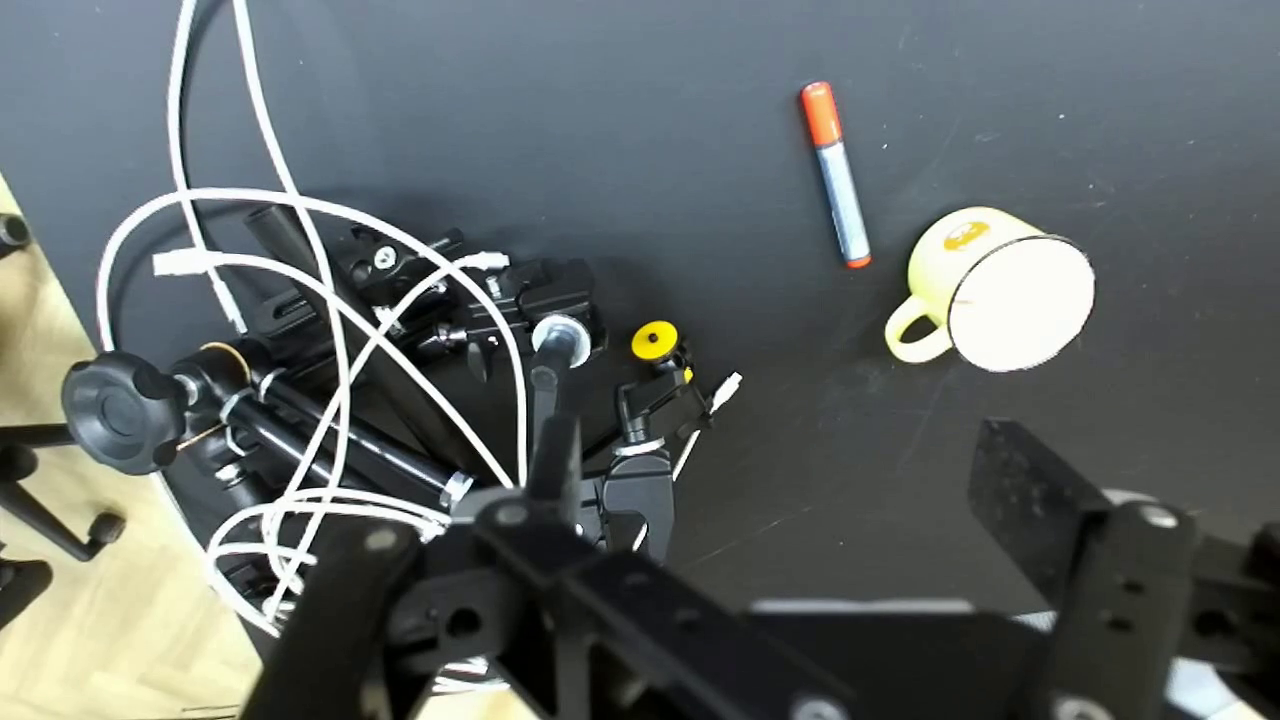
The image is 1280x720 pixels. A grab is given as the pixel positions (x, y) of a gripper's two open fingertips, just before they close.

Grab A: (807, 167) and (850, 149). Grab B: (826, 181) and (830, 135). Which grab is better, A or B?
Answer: A

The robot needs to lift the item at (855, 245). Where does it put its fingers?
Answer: [[806, 187], [859, 167]]

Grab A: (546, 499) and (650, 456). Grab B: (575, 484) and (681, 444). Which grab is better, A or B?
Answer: B

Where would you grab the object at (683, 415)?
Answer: [[578, 485], [685, 460]]

